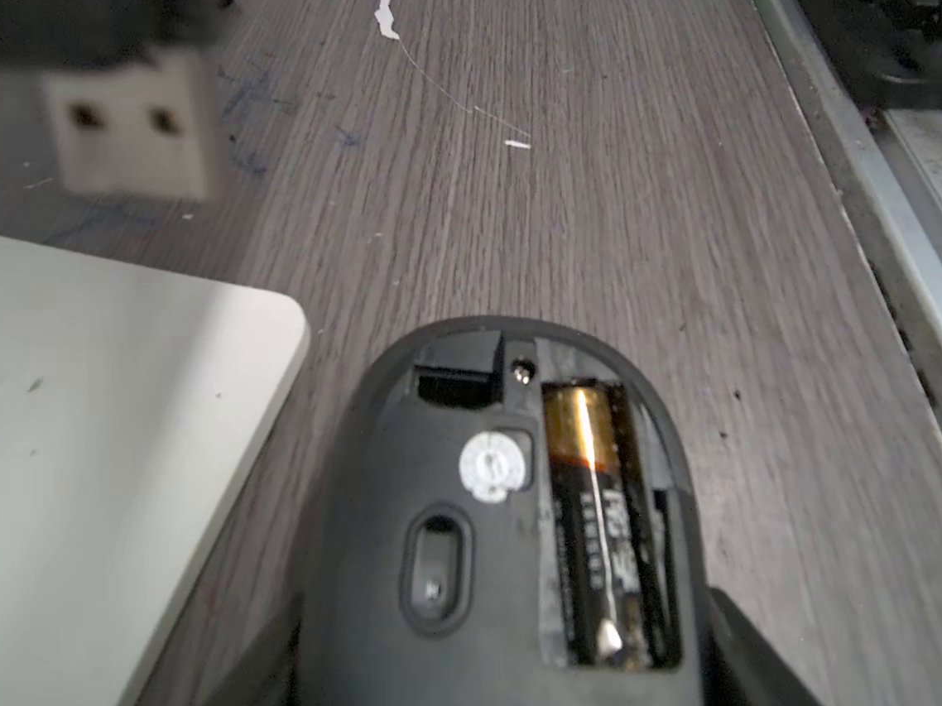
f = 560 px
[INFO] breadth of the round silver sticker near (493, 472): 1.0cm.
[INFO] d(the round silver sticker near (493, 472), the battery near (604, 603)): 2.2cm.
